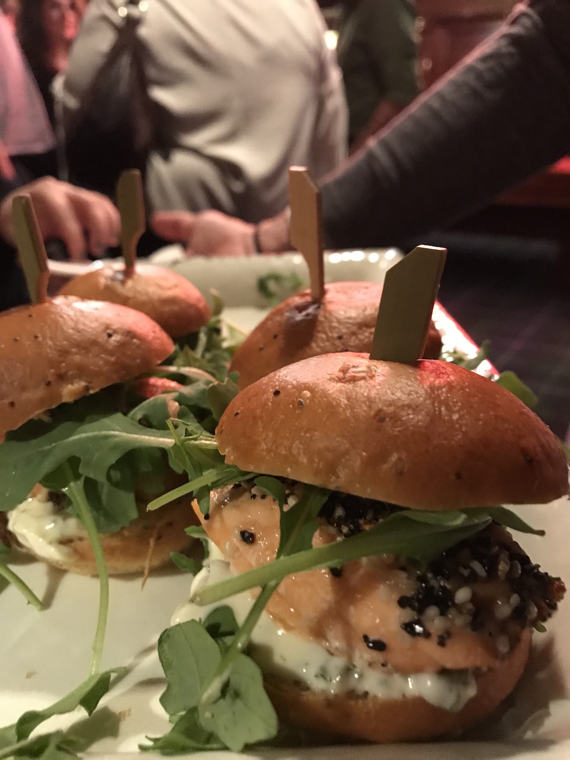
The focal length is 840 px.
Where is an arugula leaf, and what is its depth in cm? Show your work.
Position in the image: (353, 549)
Edge pixels: (194, 594), (490, 519)
Span in pixels = √((490 − 194)² + (594 − 519)²) = 305 px
Real span ≈ 6.6 cm
Distance = focal length × real span / span in pixels = 840 × 6.6 / 305 = 18.2 cm
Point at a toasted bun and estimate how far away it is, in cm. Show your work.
Position in the image: (395, 711)
Edge pixels: (281, 718), (509, 693)
Span in pixels = √((509 − 281)² + (718 − 693)²) = 229 px
Real span ≈ 5.1 cm
Distance = focal length × real span / span in pixels = 840 × 5.1 / 229 = 18.7 cm
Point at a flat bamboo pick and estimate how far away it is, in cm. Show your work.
Position in the image: (307, 225)
Edge pixels: (298, 167), (319, 300)
Span in pixels = √((319 − 298)² + (300 − 167)²) = 135 px
Real span ≈ 4.1 cm
Distance = focal length × real span / span in pixels = 840 × 4.1 / 135 = 25.5 cm
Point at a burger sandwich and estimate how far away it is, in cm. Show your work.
Position in the image: (315, 329)
Edge pixels: (234, 353), (432, 323)
Span in pixels = √((432 − 234)² + (353 − 323)²) = 200 px
Real span ≈ 6.1 cm
Distance = focal length × real span / span in pixels = 840 × 6.1 / 200 = 25.6 cm
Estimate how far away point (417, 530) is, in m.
0.182
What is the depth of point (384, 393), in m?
0.183
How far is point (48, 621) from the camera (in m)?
0.236
